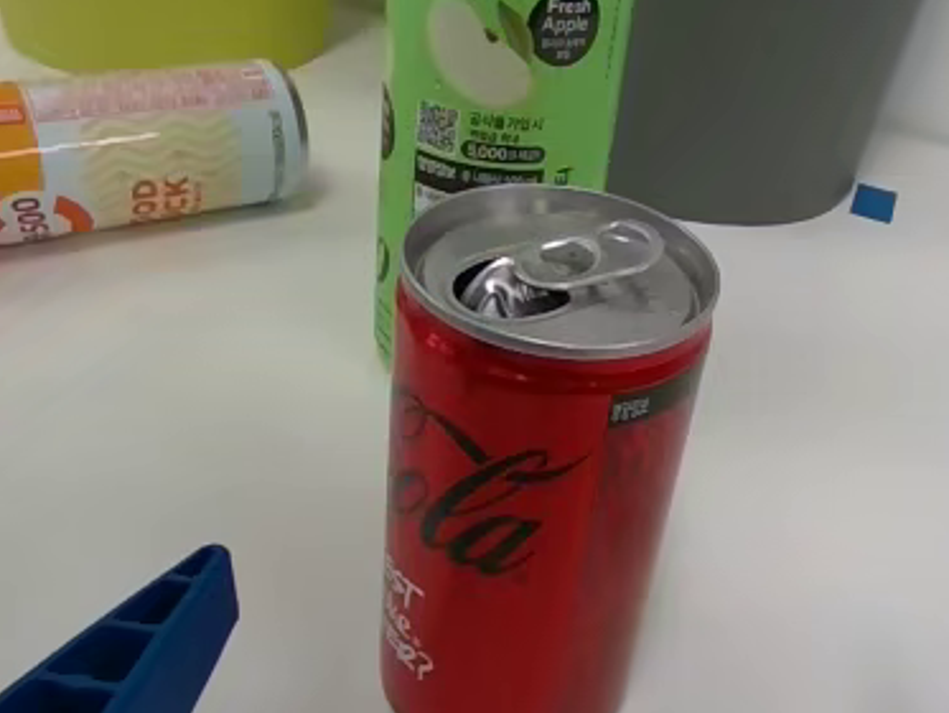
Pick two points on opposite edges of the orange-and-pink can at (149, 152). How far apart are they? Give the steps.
Physical size ≈ 5.1 cm
Endpoints: (143, 73), (156, 222)
Size in the image = √((156 - 143)² + (222 - 73)²) = 150 px
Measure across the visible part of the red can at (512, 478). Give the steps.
Physical size ≈ 4.9 cm
Endpoints: (386, 466), (672, 494)
Size in the image = √((672 - 386)² + (494 - 466)²) = 287 px
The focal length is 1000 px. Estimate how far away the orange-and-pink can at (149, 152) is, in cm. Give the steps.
Depth = focal length × physical size / size in the image = 1000 × 5.1 / 150 = 34.0 cm
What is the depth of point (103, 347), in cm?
29.1
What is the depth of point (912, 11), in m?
0.406
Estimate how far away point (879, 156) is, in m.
0.515
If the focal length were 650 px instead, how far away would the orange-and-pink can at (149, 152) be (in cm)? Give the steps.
Depth = focal length × physical size / size in the image = 650 × 5.1 / 150 = 22.1 cm
